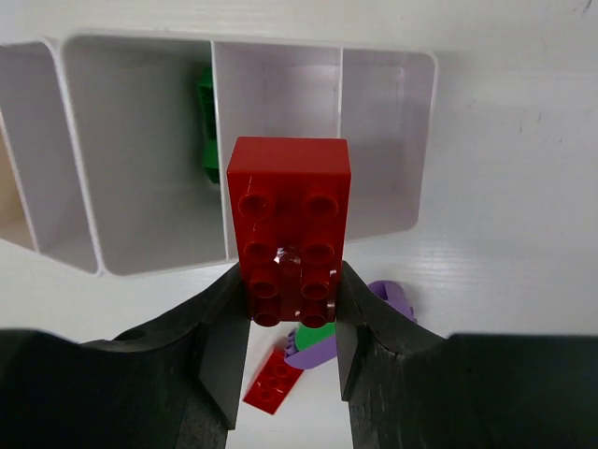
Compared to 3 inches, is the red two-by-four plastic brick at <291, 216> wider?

No

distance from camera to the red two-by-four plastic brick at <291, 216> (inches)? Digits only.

4.0

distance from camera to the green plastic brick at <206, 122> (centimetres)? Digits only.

23.9

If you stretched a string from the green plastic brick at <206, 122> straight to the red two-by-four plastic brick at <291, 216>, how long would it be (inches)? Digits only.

6.4

